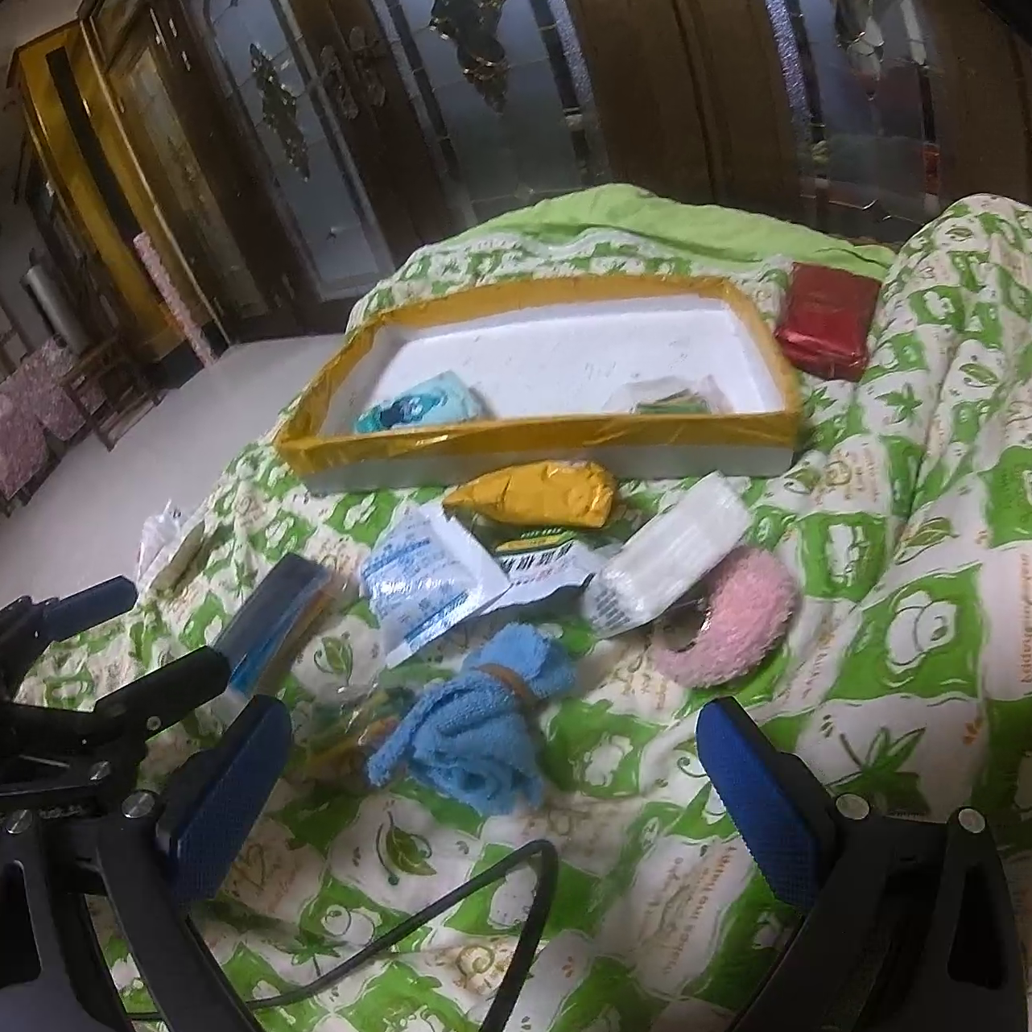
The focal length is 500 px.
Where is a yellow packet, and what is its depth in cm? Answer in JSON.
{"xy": [542, 492], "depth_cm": 20.5}
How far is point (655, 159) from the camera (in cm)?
76.5
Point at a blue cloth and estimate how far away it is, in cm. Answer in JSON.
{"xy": [462, 739], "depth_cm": 15.2}
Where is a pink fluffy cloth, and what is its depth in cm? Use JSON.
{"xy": [749, 590], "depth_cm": 14.0}
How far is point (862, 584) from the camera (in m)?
0.148
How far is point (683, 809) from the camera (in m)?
0.147
